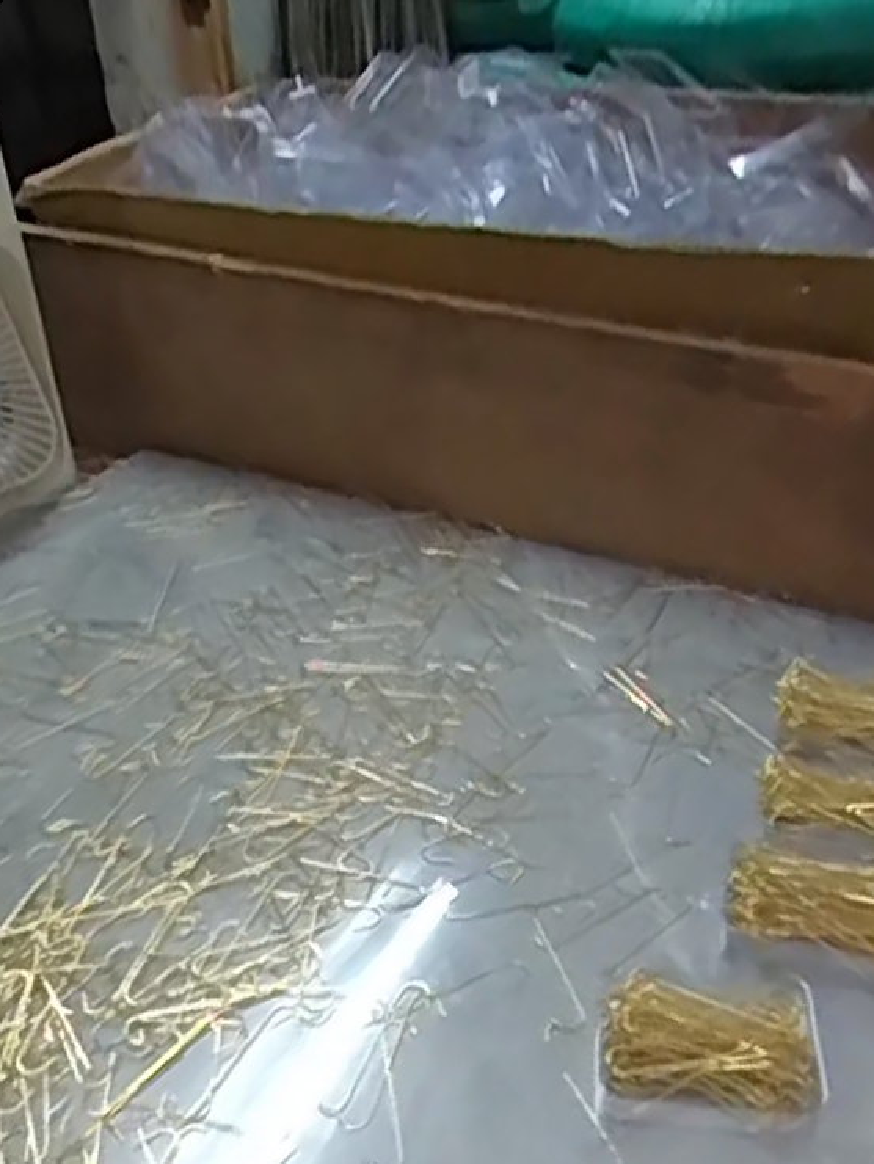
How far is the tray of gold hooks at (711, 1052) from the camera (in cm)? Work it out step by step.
Edge pixels: (601, 1031), (818, 1057)
Physical span ≈ 7.8 cm
Span in the image = √((818 − 601)² + (1057 − 1031)²) = 219 px
Focal length ≈ 1120 px
Depth = focal length × physical span / span in the image = 1120 × 7.8 / 219 = 39.9 cm
